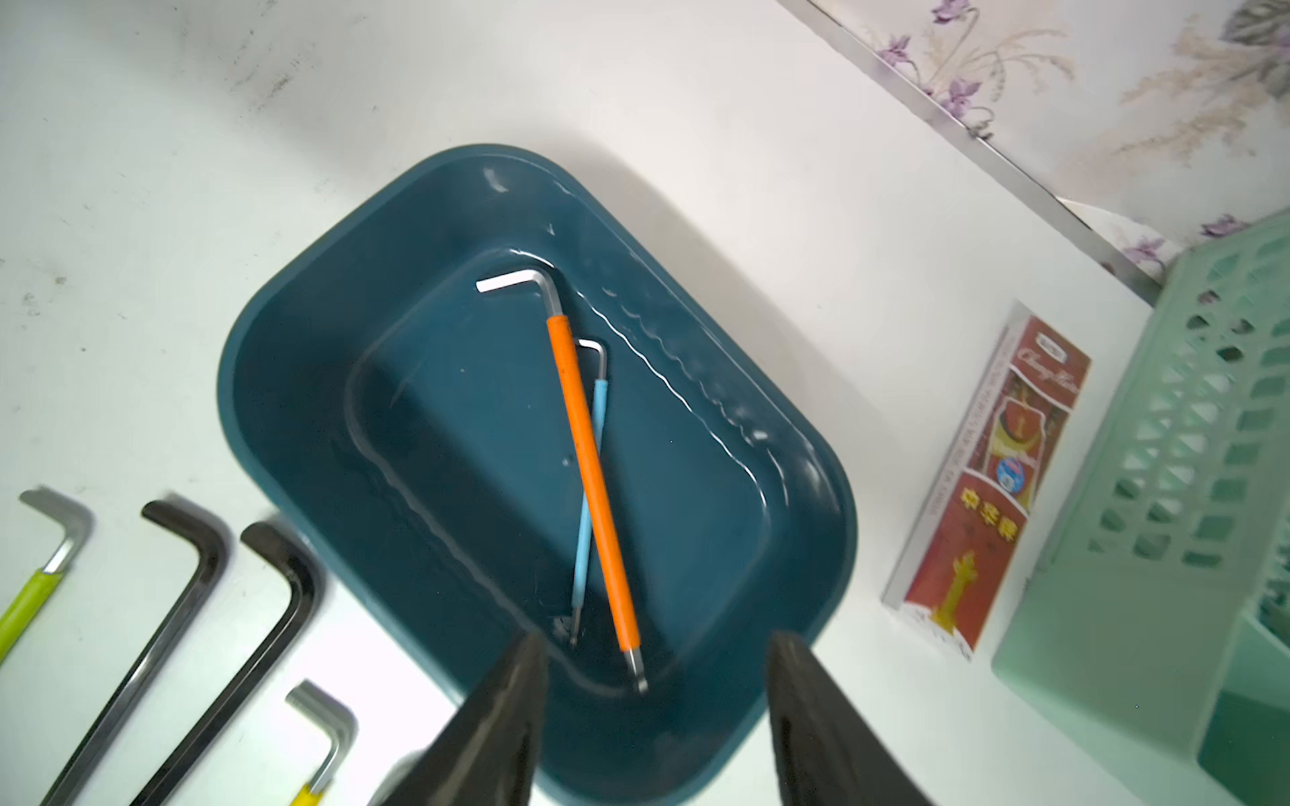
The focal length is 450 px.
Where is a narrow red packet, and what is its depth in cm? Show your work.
Pixel: (969, 527)
Opposite edges: (925, 629), (1057, 332)
Size in the image = sqrt((1057 - 925)^2 + (629 - 332)^2) = 325 px
Actual size: about 19.8 cm
Depth = focal length * actual size / size in the image = 450 * 19.8 / 325 = 27.4 cm
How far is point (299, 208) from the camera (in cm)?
24.1
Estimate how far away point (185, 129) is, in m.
0.238
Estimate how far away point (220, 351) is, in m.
0.225
